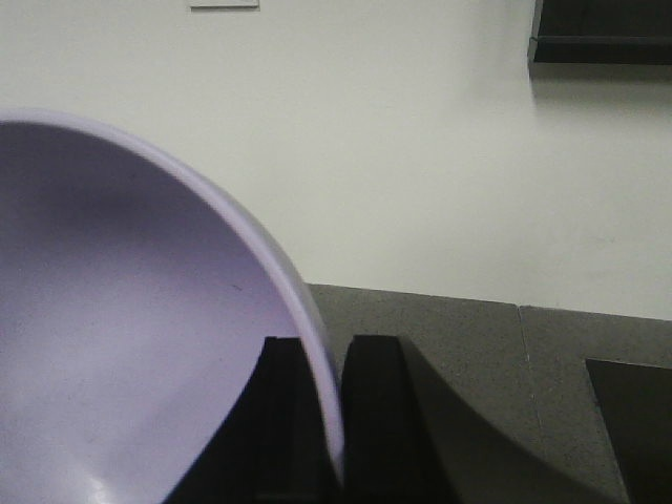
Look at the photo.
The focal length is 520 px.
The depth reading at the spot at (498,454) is 7 cm.
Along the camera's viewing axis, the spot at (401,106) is 61 cm out.
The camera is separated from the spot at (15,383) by 16 cm.
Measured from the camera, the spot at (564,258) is 65 cm away.
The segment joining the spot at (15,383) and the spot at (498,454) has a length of 14 cm.
